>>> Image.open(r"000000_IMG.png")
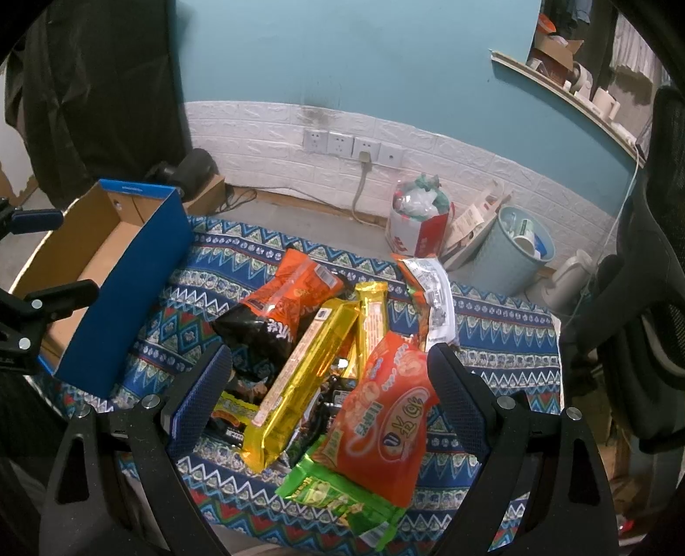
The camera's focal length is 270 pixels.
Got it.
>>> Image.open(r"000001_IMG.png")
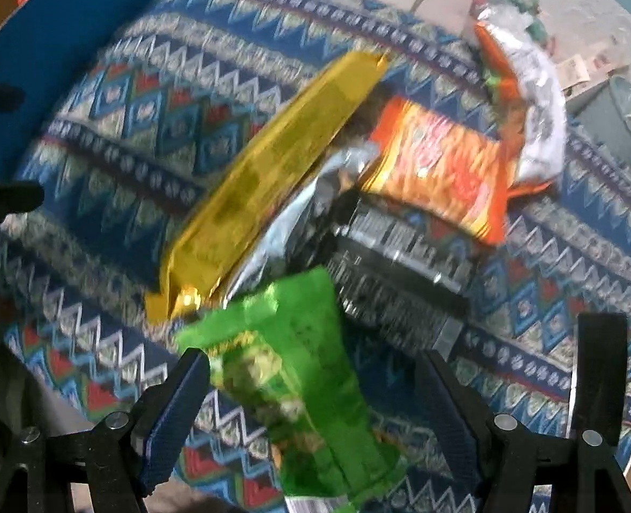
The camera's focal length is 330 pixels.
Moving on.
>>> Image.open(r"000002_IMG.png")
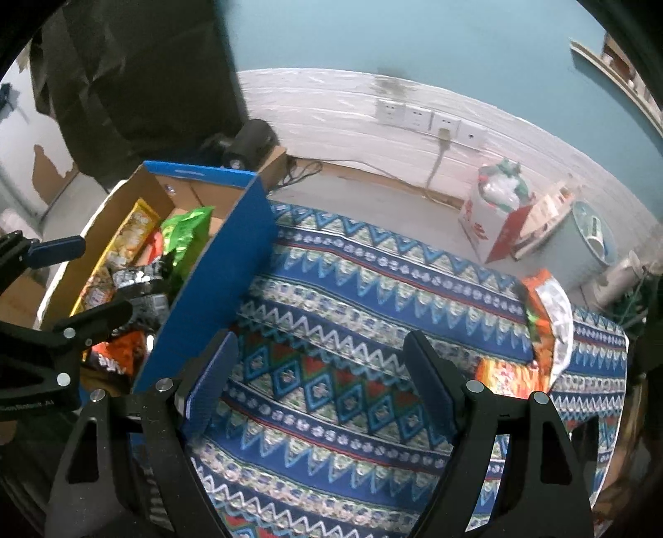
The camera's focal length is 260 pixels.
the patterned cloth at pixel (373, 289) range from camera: 294 millimetres
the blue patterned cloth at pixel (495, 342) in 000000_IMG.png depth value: 369 millimetres
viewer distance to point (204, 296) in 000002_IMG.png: 223 millimetres
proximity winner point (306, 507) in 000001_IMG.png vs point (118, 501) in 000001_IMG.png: Point (118, 501) in 000001_IMG.png
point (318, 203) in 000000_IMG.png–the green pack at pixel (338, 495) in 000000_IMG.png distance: 981 millimetres
